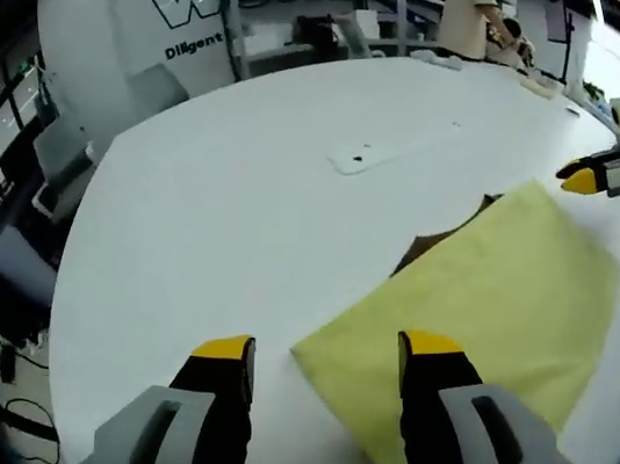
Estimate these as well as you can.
<question>Let me know whether the surface at (x=228, y=124) is farther from the camera than 20 cm.
(A) No
(B) Yes</question>
<answer>B</answer>
<question>Tell me how far it is between the surface at (x=507, y=240) and the surface at (x=228, y=124).
(A) 22.9 cm
(B) 11.0 cm
(C) 47.6 cm
(D) 99.3 cm</question>
<answer>C</answer>
<question>how far apart the surface at (x=327, y=420) and the surface at (x=363, y=116)
(A) 41.6 cm
(B) 62.1 cm</question>
<answer>A</answer>
<question>Compared to the surface at (x=327, y=420), how much farther from the lens is the surface at (x=336, y=150)?
(A) 19.1 cm
(B) 33.5 cm</question>
<answer>A</answer>
<question>Give me the range from the camera to the surface at (x=381, y=114).
(A) 131.9 cm
(B) 38.3 cm
(C) 71.1 cm
(D) 20.6 cm</question>
<answer>B</answer>
<question>depth of the surface at (x=272, y=43)
(A) 79.0 cm
(B) 140.7 cm</question>
<answer>B</answer>
